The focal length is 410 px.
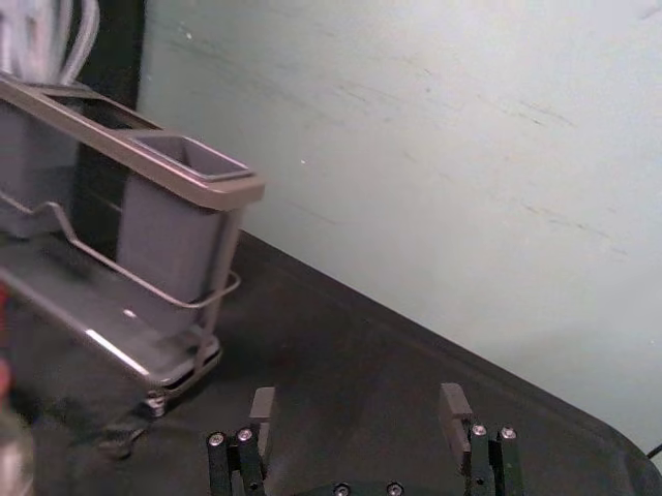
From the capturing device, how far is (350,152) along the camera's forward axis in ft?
2.573

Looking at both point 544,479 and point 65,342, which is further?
point 544,479

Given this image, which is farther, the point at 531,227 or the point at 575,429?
the point at 531,227

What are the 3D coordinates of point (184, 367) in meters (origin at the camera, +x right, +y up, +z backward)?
(-0.106, -0.087, -0.296)

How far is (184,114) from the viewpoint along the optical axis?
899 millimetres

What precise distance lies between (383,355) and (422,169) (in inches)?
16.80

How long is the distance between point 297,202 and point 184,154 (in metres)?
0.573

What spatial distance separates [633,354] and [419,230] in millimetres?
423

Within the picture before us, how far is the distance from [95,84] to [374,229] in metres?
0.678

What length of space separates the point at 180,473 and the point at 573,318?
2.306 ft

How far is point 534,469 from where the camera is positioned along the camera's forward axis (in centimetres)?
36.1

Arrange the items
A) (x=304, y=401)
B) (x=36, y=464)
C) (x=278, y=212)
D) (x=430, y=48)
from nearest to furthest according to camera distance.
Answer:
1. (x=36, y=464)
2. (x=304, y=401)
3. (x=430, y=48)
4. (x=278, y=212)

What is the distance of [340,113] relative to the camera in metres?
0.769

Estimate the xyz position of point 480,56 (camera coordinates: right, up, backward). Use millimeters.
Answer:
(243, 312, -655)

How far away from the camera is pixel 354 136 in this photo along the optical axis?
2.533 ft

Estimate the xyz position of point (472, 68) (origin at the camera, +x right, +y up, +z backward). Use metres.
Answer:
(0.233, 0.296, -0.665)

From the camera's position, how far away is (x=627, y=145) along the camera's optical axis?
24.21 inches

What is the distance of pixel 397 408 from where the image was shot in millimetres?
366

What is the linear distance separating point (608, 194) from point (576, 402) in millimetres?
393

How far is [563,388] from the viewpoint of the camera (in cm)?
75.9

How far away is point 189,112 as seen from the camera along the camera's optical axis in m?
0.894

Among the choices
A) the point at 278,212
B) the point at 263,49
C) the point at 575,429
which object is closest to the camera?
the point at 575,429
